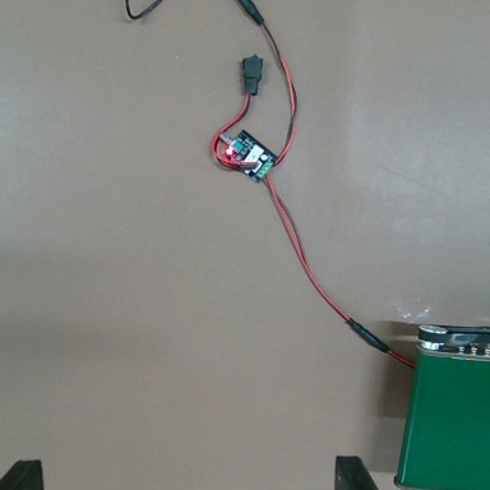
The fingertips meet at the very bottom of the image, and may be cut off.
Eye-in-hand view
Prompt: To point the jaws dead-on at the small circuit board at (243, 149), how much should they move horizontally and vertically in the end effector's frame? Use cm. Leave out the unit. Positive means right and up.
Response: 3.1, 17.2

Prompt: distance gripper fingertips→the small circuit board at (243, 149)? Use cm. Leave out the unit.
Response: 42.3

